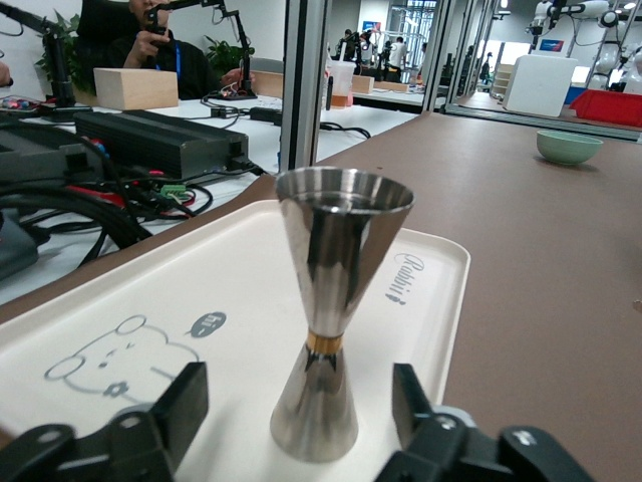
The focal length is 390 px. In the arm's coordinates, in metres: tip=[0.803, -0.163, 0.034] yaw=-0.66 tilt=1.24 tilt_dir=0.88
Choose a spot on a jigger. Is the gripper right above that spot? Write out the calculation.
Jigger: at (336, 302)
Going straight down, the gripper lands at: (299, 392)
Offset right in the image ≈ 0.010 m
Offset up in the image ≈ -0.010 m, ignoring height (the point only appears above the landing spot because of the viewpoint)
Image right, in the arm's axes = (cos(yaw), sin(yaw)) = (cos(-0.66), sin(-0.66)) = (0.790, -0.613)
Image up, in the arm's axes = (-sin(yaw), cos(yaw)) = (0.613, 0.790)
Move = offset right × image right + offset up × image up = 0.010 × (0.790, -0.613) + (-0.010) × (0.613, 0.790) = (0.002, -0.014) m
Goal = tip + move = (0.803, -0.163) + (0.002, -0.014) = (0.805, -0.177) m
Length of the move = √(0.002² + (-0.014)²) = 0.014 m
Lined up (within 0.02 m)? 0.014 < 0.02, so yes
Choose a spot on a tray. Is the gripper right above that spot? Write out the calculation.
Tray: at (421, 270)
Going straight down, the gripper lands at: (299, 392)
Offset right in the image ≈ 0.096 m
Offset up in the image ≈ 0.168 m
Image right, in the arm's axes = (cos(yaw), sin(yaw)) = (cos(-0.66), sin(-0.66)) = (0.790, -0.613)
Image up, in the arm's axes = (-sin(yaw), cos(yaw)) = (0.613, 0.790)
Move = offset right × image right + offset up × image up = 0.096 × (0.790, -0.613) + 0.168 × (0.613, 0.790) = (0.179, 0.074) m
Goal = tip + move = (0.803, -0.163) + (0.179, 0.074) = (0.982, -0.089) m
Length of the move = √(0.179² + 0.074²) = 0.194 m
Lined up (within 0.02 m)? 0.194 ≥ 0.02, so no
